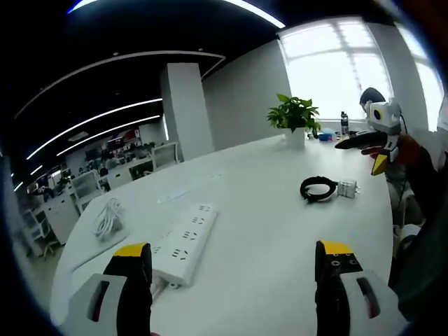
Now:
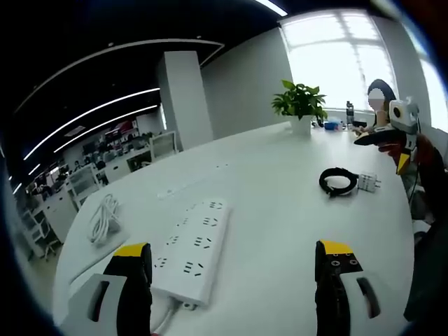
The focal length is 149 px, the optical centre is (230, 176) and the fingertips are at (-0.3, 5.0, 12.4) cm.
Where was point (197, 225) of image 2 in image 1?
[187, 222]
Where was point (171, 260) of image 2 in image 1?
[164, 247]
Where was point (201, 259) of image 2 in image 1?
[187, 247]
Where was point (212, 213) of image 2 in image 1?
[200, 214]
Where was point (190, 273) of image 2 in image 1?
[177, 257]
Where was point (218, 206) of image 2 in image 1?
[206, 209]
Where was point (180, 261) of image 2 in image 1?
[170, 248]
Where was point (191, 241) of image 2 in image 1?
[181, 234]
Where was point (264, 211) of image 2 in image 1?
[246, 214]
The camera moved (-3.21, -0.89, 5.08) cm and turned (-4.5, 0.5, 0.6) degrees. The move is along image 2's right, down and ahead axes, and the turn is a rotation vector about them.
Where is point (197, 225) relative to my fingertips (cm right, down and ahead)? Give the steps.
In image 1: (187, 222)
Lens distortion: too large to triangulate
Depth ≈ 22.5 cm
Right of the camera ≈ -5.3 cm
Down from the camera ≈ 7.8 cm
Offset = (right, down, depth) - fingertips = (-5.3, 7.8, 22.5) - (-0.3, 5.0, 12.4) = (-5.0, 2.8, 10.1) cm
If I closed now, would that point be between the fingertips? no
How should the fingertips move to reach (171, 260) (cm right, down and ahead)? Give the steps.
In image 1: (164, 247)
Lens distortion: large, but it has little effect on this depth
Corrected for the turn = (164, 247) rotated by (4.5, -0.5, -0.6) degrees = (165, 234)
Parallax in y = 234 - 260 = -26 px
Pixels from centre = 234 - 176 = 58 px
Depth = (focal length * move down - pixels from centre * move ahead) / parallax = (149 * (-0.89) - 58 * 5.08) / (-26) = (-132.61 - 294.64) / (-26) = -427.25 / (-26) = 16.4 cm
Right of the camera ≈ -7.9 cm
Down from the camera ≈ 11.1 cm
Offset = (right, down, depth) - fingertips = (-7.9, 11.1, 16.4) - (-0.3, 5.0, 12.4) = (-7.6, 6.1, 4.0) cm
If I closed now, would that point be between the fingertips? no
